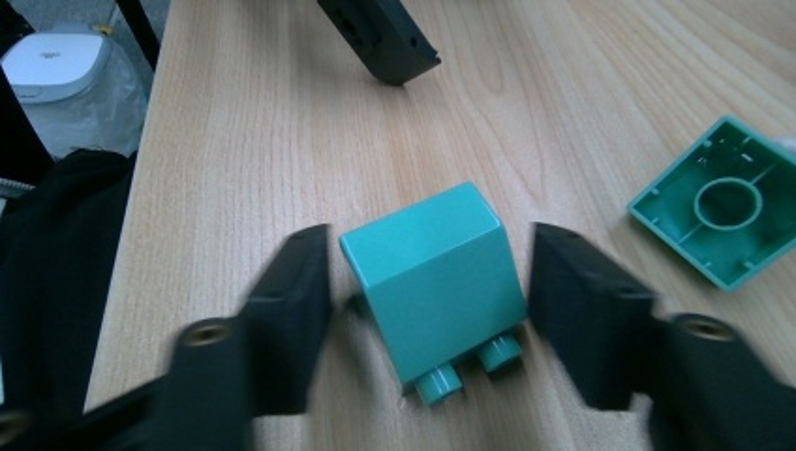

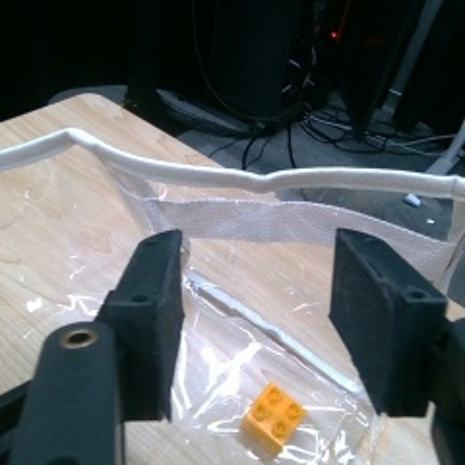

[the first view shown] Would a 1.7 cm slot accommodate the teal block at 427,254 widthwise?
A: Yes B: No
B
